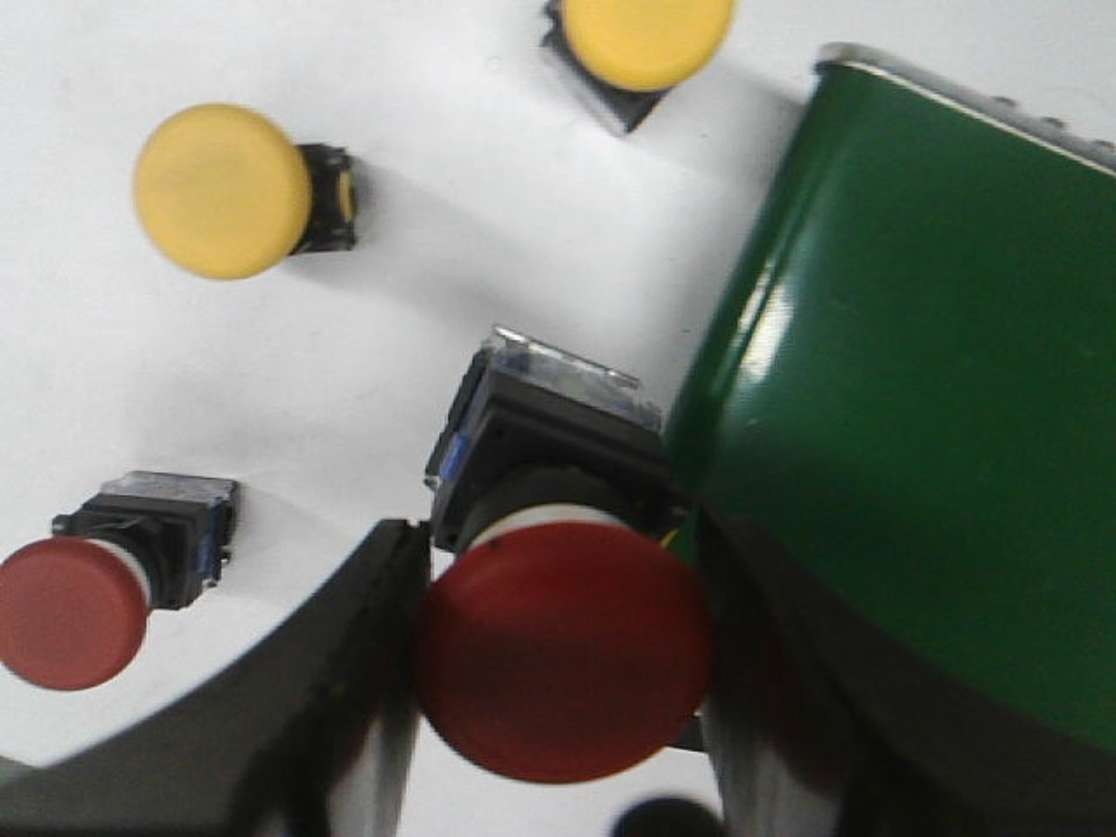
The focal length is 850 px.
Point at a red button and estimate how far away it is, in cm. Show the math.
Location: (564, 640)
Edge pixels: (417, 653), (710, 653)
Size in the image = 710 - 417 = 293 px
Real size: about 3.7 cm
Depth = focal length * real size / size in the image = 850 * 3.7 / 293 = 10.7 cm
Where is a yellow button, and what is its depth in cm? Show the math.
Location: (222, 183)
Edge pixels: (162, 251), (281, 131)
Size in the image = sqrt((281 - 162)^2 + (251 - 131)^2) = 169 px
Real size: about 3.8 cm
Depth = focal length * real size / size in the image = 850 * 3.8 / 169 = 19.1 cm
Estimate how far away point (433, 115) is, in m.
0.26
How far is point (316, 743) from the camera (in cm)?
7.1
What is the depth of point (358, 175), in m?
0.27
